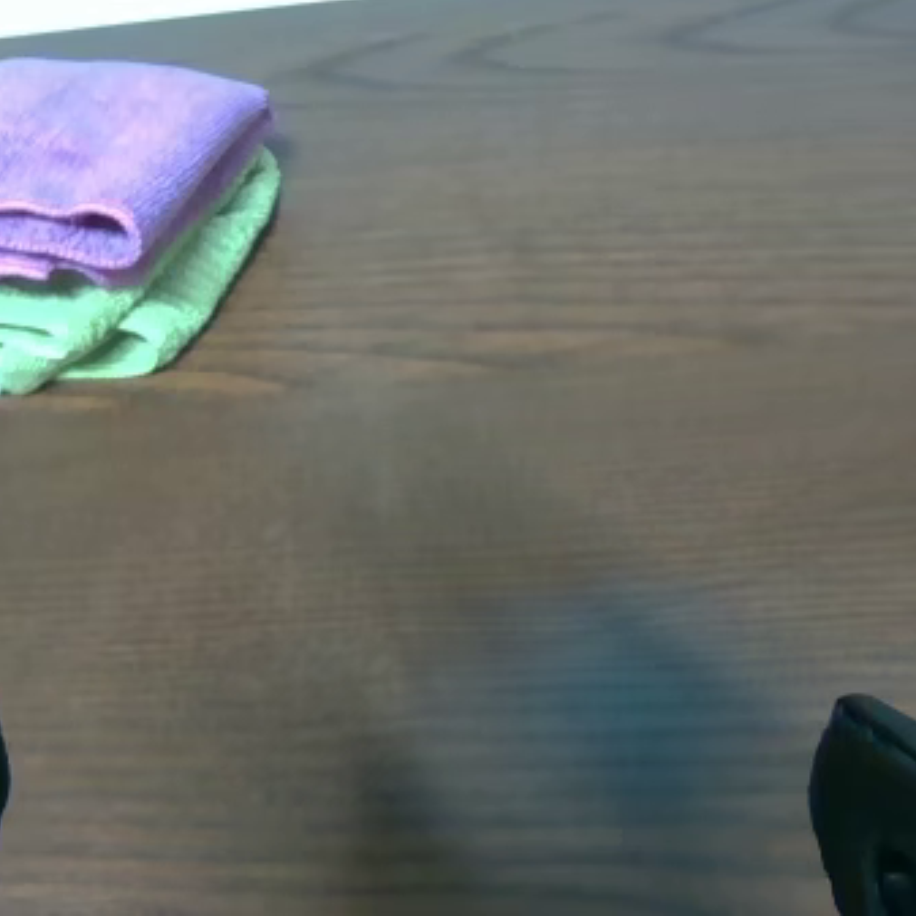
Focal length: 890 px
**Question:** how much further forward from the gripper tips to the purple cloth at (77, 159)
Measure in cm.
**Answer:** ~25.5 centimeters

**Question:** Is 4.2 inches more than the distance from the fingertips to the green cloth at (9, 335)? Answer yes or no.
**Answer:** no

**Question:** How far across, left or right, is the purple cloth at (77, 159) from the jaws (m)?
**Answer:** left by 0.116 meters

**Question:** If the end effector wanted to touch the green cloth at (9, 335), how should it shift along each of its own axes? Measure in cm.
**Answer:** left by 14.0 centimeters; down by 3.7 centimeters; forward by 22.7 centimeters

